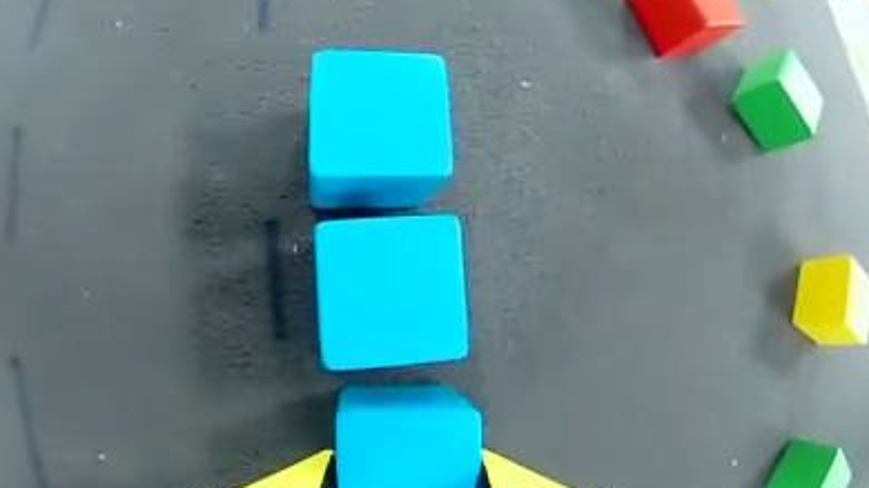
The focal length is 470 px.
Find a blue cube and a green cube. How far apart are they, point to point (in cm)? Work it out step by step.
Blue cube: at (379, 114), depth ≈ 9.4 cm
Green cube: at (776, 101), depth ≈ 13.2 cm
Difference across the image ≈ 15.7 cm
Depth difference = 13.2 - 9.4 = 3.8 cm
Total distance = √(difference across the image² + depth difference²) = √(15.7² + 3.8²) = 16.2 cm
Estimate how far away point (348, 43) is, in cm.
12.6
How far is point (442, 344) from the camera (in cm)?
9.4
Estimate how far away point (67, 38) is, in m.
0.110
